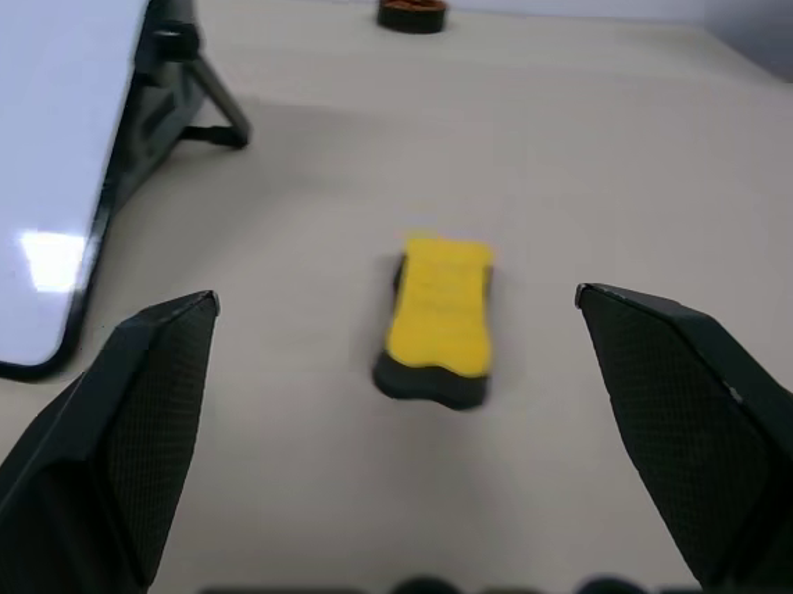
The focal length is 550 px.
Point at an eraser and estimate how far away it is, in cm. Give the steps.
Location: (440, 317)
Opposite edges: (394, 312), (489, 330)
Span in pixels = sqrt((489 - 394)**2 + (330 - 312)**2) = 97 px
Physical span ~ 3.4 cm
Depth = focal length * physical span / span in pixels = 550 * 3.4 / 97 = 19.3 cm
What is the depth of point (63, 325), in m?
0.183
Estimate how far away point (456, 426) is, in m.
0.171
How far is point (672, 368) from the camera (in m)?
0.073
